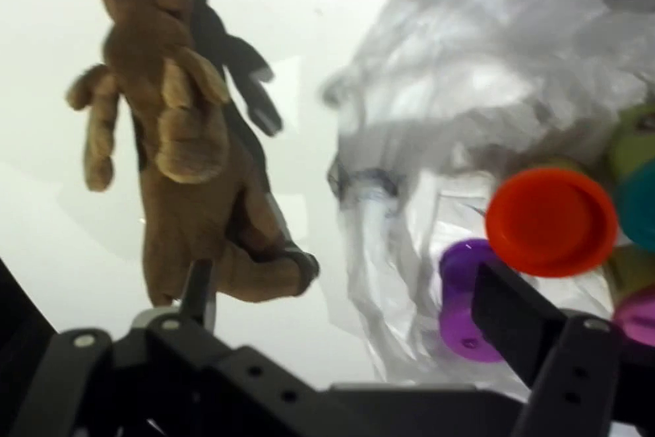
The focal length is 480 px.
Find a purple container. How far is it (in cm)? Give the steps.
Pixel: (468, 253)
Edge pixels: (466, 240), (471, 360)
Size in pixels = √((471 − 466)² + (360 − 240)²) = 120 px
Real size ≈ 6.9 cm
Distance = focal length × real size ÷ size in pixels = 480 × 6.9 ÷ 120 = 27.6 cm
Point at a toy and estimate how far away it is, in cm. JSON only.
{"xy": [204, 202], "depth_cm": 26.9}
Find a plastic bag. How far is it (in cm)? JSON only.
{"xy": [506, 57], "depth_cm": 21.8}
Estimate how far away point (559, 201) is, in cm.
21.4
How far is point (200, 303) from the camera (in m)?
0.127
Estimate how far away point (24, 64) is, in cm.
32.8
